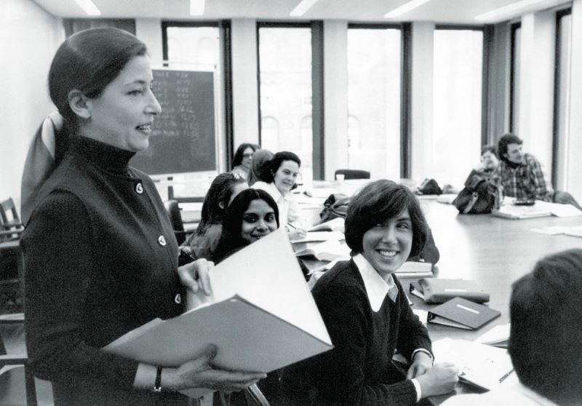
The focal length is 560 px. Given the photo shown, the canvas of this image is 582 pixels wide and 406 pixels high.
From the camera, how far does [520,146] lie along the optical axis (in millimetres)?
5477

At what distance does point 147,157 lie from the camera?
19.3 ft

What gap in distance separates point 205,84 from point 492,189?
357 cm

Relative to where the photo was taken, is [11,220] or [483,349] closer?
[483,349]

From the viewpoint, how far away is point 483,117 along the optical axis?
8.74m

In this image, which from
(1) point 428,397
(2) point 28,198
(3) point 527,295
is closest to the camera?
(3) point 527,295

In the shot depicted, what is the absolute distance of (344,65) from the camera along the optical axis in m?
8.22

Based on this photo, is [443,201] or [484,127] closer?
[443,201]

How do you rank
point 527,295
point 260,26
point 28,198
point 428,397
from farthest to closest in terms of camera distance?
point 260,26 > point 428,397 > point 28,198 > point 527,295

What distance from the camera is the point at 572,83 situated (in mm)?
7125

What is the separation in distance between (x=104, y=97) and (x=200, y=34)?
742 centimetres

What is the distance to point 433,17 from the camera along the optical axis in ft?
26.0

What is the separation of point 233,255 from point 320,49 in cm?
744

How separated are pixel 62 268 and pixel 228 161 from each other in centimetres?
740

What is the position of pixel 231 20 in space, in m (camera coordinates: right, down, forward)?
(-0.84, -2.58, 7.86)

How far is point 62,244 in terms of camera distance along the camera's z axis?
920 mm

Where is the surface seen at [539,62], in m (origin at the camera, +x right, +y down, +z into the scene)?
(3.43, -1.95, 7.70)

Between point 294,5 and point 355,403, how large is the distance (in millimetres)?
6277

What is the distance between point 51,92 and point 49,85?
0.01 metres

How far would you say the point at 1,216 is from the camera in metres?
5.12

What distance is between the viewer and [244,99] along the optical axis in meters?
8.05

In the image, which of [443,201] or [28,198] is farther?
[443,201]

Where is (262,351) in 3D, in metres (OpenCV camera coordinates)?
(-0.05, 0.25, 0.93)
